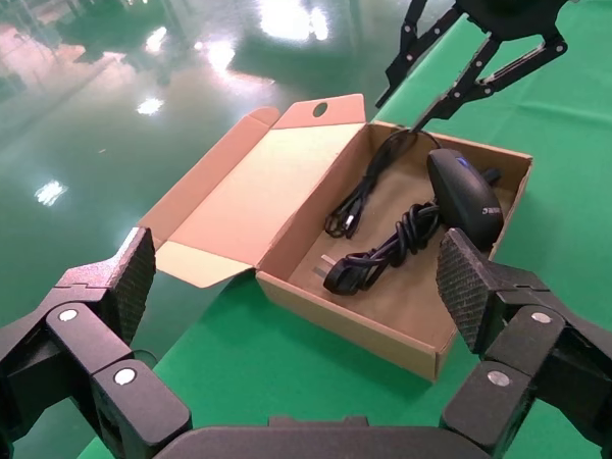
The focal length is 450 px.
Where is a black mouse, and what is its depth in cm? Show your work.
Position in the image: (462, 194)
Edges: (439, 206), (491, 189)
Apparent span = sqrt((491 - 439)^2 + (206 - 189)^2) = 55 px
Actual span: about 4.9 cm
Distance from the camera = focal length * actual span / apparent span = 450 * 4.9 / 55 = 40.1 cm
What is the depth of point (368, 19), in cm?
237.8
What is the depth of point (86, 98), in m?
2.458
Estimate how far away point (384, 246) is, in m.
0.435
